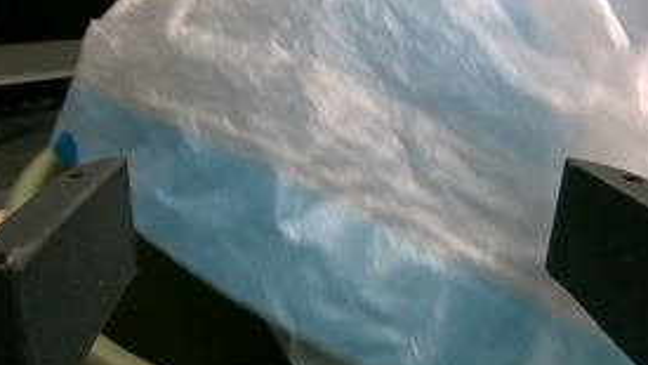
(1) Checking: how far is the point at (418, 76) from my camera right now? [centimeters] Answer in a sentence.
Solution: The point at (418, 76) lies at roughly 14.0 cm from the camera.
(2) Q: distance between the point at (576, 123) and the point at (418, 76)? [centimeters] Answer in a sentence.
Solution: The estimated distance from the point at (418, 76) to the point at (576, 123) is 4.1 cm.
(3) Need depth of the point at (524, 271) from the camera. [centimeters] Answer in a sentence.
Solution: From the viewpoint of this photo, the point at (524, 271) is 11.5 cm away.
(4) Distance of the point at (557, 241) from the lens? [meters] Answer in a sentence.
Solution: The range from the camera to the point at (557, 241) is 0.105 m.
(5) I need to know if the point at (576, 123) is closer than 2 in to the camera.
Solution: nope
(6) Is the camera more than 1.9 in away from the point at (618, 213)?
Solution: yep
